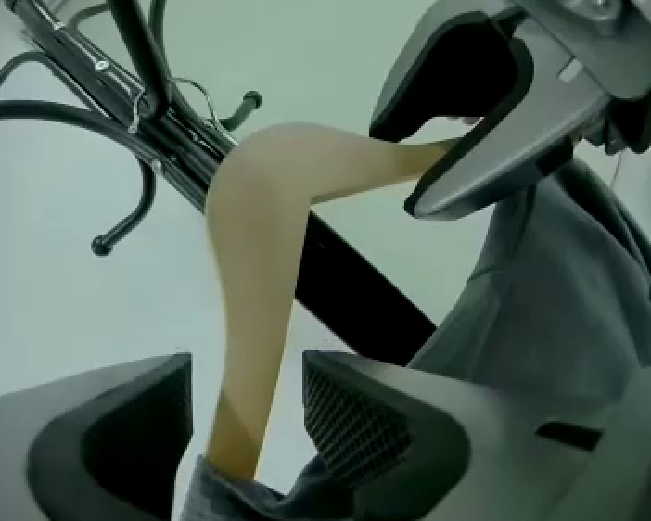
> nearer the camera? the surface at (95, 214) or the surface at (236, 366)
The surface at (236, 366)
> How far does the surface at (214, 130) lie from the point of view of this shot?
Around 17.3 centimetres
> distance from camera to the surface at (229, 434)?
Around 10.4 centimetres
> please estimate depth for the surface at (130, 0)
Around 6.6 centimetres
